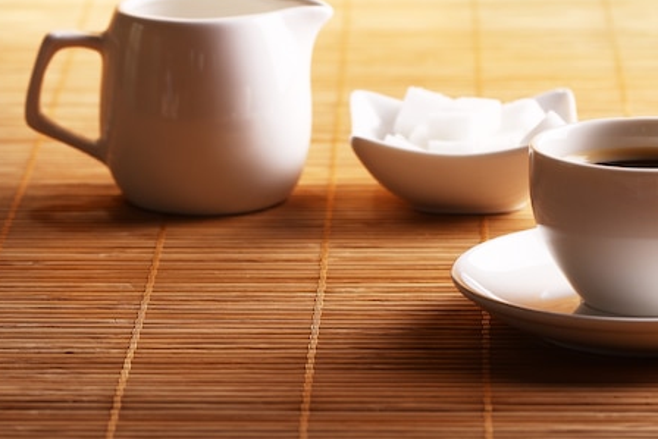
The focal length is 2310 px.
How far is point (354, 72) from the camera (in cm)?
126.0
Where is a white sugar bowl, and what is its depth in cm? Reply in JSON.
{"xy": [453, 147], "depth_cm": 100.0}
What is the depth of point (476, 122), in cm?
101.2
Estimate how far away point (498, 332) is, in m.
0.86
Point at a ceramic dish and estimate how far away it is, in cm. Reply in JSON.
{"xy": [576, 325], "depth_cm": 80.2}
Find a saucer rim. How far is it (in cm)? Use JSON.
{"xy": [654, 328], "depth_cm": 79.9}
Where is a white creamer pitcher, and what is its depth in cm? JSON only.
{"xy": [199, 97], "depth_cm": 99.4}
